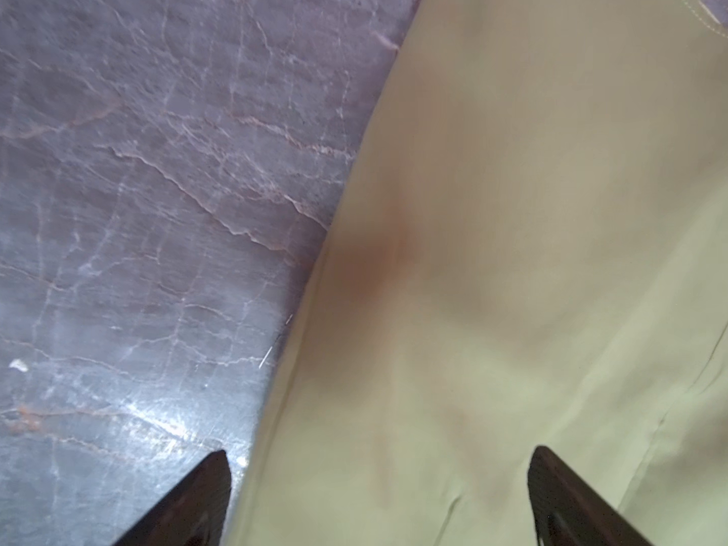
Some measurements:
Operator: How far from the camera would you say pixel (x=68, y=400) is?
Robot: 14 cm
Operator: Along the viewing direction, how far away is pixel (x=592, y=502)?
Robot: 7 cm
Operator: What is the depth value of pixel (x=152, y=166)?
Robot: 14 cm
